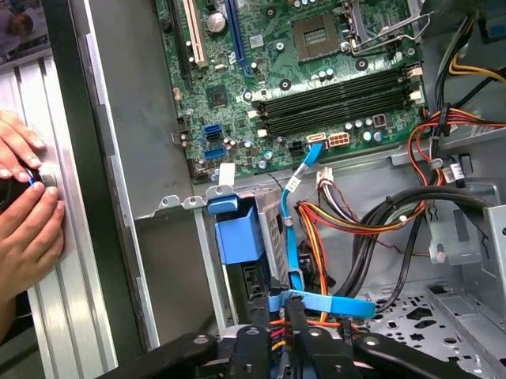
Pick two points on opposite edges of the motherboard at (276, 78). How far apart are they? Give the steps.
True span ≈ 24.6 cm
Endpoints: (173, 92), (419, 60)
Apparent span = √((419 - 173)² + (92 - 60)²) = 248 px
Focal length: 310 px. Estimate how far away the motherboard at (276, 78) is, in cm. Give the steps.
Depth = focal length × true span / apparent span = 310 × 24.6 / 248 = 30.8 cm
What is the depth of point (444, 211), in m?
0.253
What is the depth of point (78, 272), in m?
0.401
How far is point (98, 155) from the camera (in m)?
0.188
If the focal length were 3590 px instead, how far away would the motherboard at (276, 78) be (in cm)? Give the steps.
Depth = focal length × true span / apparent span = 3590 × 24.6 / 248 = 356.1 cm
